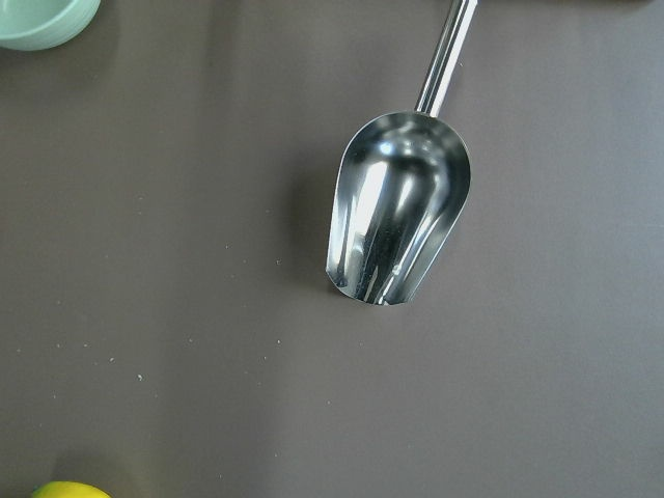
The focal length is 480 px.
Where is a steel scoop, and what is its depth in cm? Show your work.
Location: (399, 222)
Endpoints: (351, 140), (469, 159)
Apparent size = √((469 − 351)² + (159 − 140)²) = 120 px
True size ≈ 8.7 cm
Depth = focal length × true size ÷ apparent size = 480 × 8.7 ÷ 120 = 34.8 cm
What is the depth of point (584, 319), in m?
0.376
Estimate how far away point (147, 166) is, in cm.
39.9
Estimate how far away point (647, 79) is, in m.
0.396
